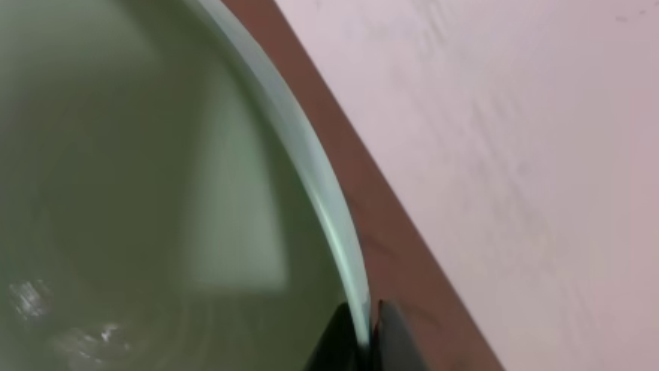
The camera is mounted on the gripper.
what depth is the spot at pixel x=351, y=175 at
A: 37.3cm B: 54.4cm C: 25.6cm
B: 54.4cm
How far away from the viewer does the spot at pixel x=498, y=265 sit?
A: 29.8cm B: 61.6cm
B: 61.6cm
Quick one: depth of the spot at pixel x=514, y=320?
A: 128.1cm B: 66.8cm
B: 66.8cm
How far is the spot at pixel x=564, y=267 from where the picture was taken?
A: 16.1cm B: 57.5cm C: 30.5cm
B: 57.5cm
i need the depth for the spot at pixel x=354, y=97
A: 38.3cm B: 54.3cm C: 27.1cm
B: 54.3cm
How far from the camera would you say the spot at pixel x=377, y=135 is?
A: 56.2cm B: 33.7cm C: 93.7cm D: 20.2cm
A: 56.2cm
